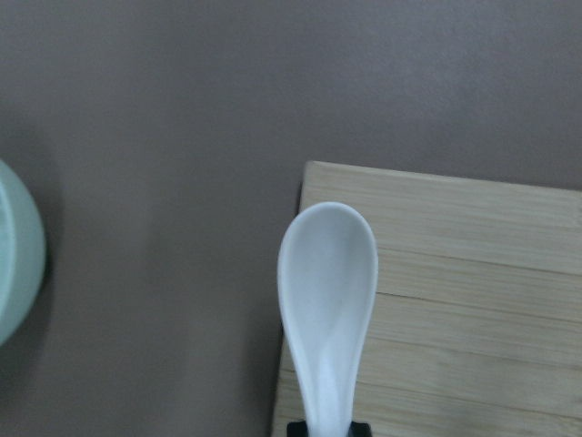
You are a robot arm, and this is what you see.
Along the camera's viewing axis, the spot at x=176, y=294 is 25 centimeters out.
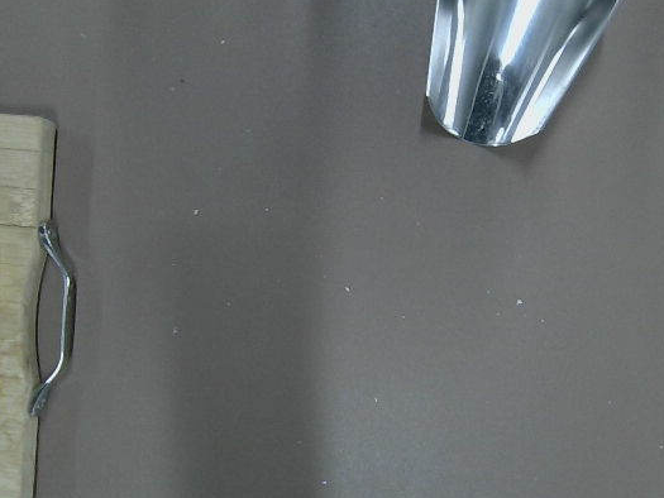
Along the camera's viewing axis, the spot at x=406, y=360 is 35 centimeters out.
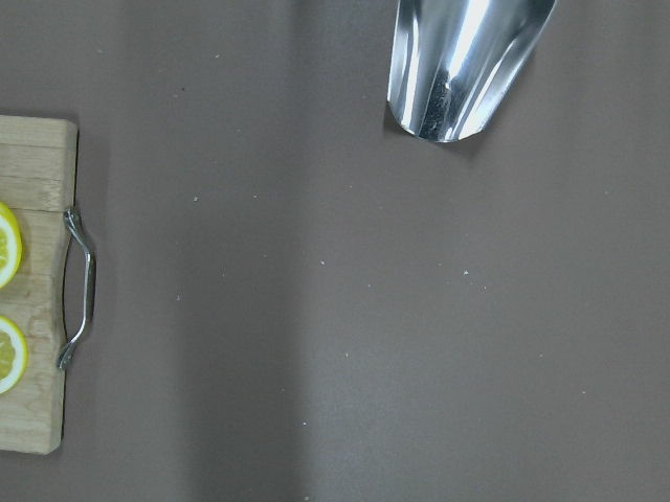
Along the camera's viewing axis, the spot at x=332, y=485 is 36 centimeters out.
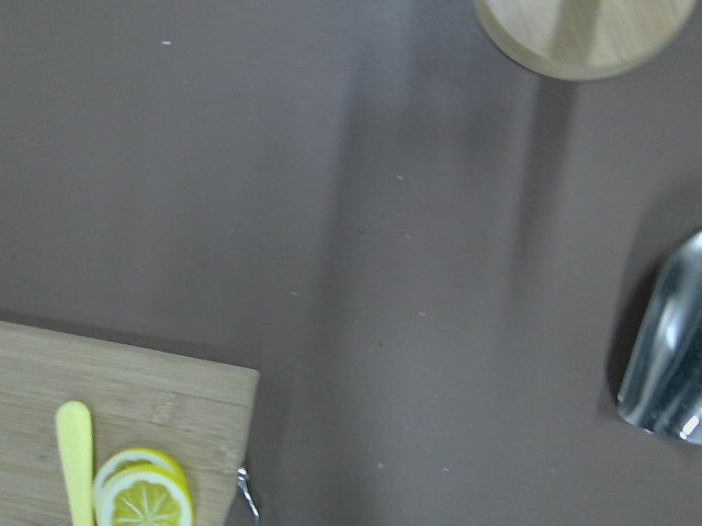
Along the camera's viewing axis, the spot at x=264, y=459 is 34 centimeters out.
